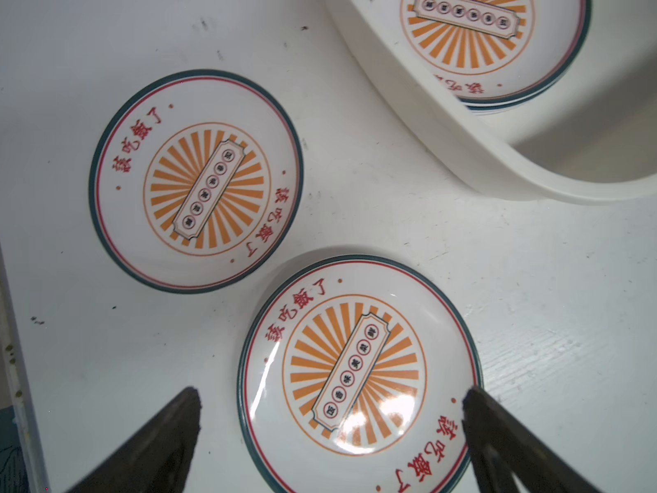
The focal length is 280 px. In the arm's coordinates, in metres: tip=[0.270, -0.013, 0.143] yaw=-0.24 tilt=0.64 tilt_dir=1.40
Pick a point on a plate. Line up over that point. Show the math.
Plate: at (361, 367)
Where the gripper would land: (335, 339)
Offset right in the picture ~ 0.020 m
Offset up in the picture ~ -0.020 m
Picture right, in the arm's axes = (cos(yaw), sin(yaw)) = (cos(-0.24), sin(-0.24)) = (0.971, -0.238)
Picture up, in the arm's axes = (-sin(yaw), cos(yaw)) = (0.238, 0.971)
Move = offset right * picture right + offset up * picture up = 0.020 * (0.971, -0.238) + (-0.020) * (0.238, 0.971) = (0.015, -0.024) m
Goal = tip + move = (0.270, -0.013) + (0.015, -0.024) = (0.285, -0.037) m
Distance to move = sqrt(0.015**2 + (-0.024)**2) = 0.028 m
Already lined up (within 0.02 m)? 0.028 >= 0.02, so no
